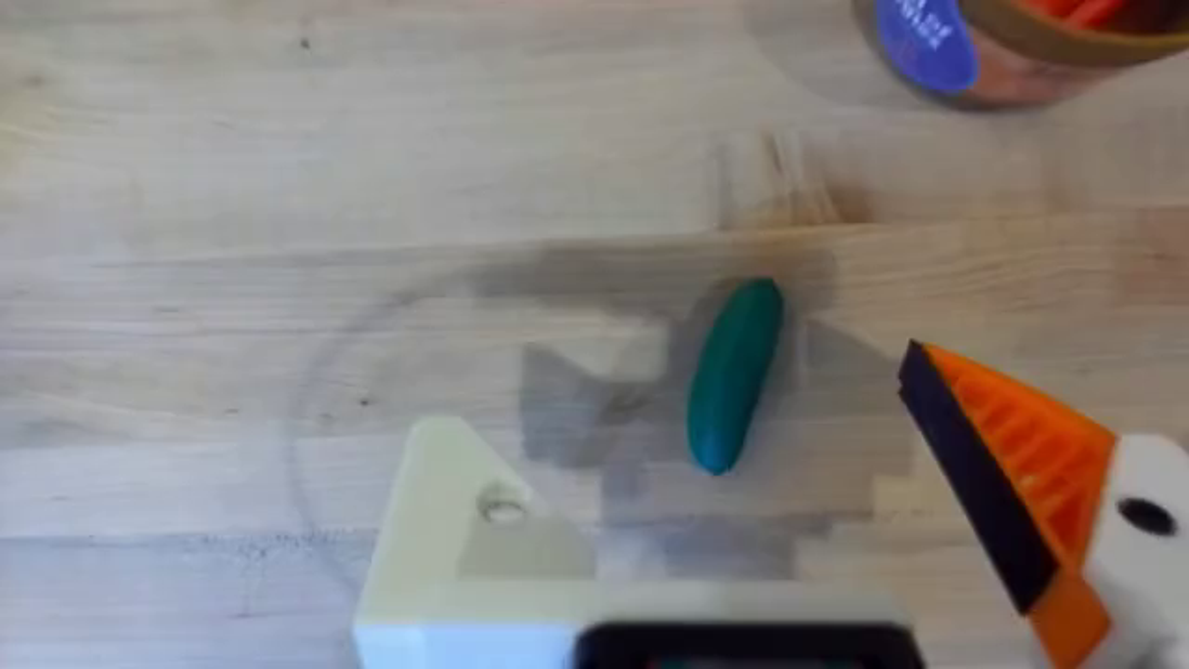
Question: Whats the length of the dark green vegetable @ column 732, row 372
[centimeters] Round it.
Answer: The estimated length of the dark green vegetable @ column 732, row 372 is 9 cm.

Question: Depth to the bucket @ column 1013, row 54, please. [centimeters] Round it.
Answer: Seen from the camera, the bucket @ column 1013, row 54 lies at a depth of 25 cm.

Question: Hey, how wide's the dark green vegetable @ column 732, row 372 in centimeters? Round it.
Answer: The width of the dark green vegetable @ column 732, row 372 is 3 cm.

